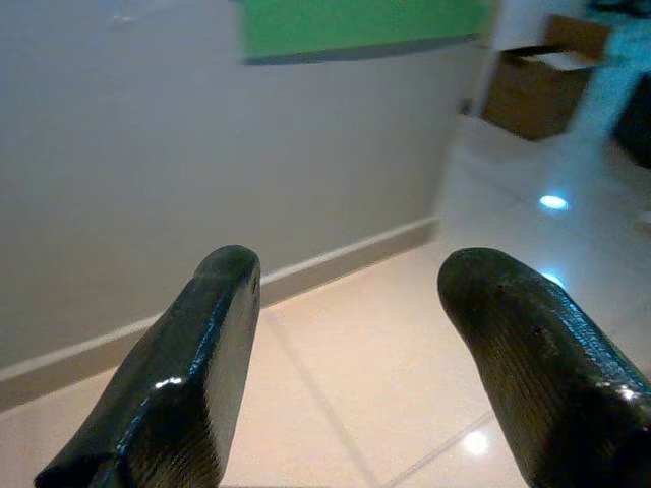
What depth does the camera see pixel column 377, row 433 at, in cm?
82.0 centimetres
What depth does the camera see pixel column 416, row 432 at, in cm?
82.4 centimetres
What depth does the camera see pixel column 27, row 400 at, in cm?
83.1 centimetres
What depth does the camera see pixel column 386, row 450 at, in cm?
79.9 centimetres
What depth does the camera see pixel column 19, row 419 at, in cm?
81.0 centimetres
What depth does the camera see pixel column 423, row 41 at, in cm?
83.4 centimetres
